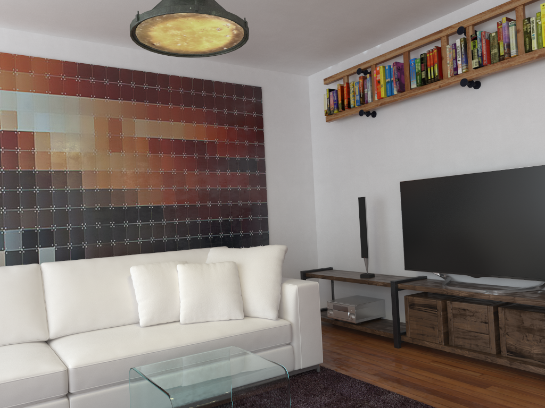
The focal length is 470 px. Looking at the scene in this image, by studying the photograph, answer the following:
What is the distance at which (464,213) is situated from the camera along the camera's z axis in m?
3.27

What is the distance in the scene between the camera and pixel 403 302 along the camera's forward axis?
399 cm

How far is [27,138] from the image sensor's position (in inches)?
136

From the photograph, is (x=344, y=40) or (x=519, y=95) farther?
(x=344, y=40)

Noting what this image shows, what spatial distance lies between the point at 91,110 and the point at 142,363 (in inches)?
85.6

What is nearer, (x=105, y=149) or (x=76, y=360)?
(x=76, y=360)

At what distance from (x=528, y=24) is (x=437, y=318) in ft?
6.55

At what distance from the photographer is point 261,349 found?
2.82 m

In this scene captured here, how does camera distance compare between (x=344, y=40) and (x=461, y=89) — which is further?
(x=344, y=40)

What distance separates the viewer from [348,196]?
4511 mm

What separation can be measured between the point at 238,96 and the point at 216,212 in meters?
1.13

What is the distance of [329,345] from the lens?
3737 millimetres

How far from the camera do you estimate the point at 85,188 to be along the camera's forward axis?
3.67m

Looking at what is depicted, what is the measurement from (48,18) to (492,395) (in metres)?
3.71

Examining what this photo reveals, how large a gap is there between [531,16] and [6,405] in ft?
12.0

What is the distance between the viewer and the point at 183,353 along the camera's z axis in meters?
2.54

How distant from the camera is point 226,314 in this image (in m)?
2.90

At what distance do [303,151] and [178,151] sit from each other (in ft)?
4.55

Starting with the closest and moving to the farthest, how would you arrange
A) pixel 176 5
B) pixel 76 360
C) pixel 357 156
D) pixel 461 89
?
pixel 176 5
pixel 76 360
pixel 461 89
pixel 357 156

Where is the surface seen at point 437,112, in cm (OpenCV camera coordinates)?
(128, -71, 366)

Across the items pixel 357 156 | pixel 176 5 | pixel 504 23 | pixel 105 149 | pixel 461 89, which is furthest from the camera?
pixel 357 156

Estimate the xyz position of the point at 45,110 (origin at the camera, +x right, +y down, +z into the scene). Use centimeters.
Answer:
(-170, -70, 353)

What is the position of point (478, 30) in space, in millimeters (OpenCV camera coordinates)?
(1465, -1241, 3361)
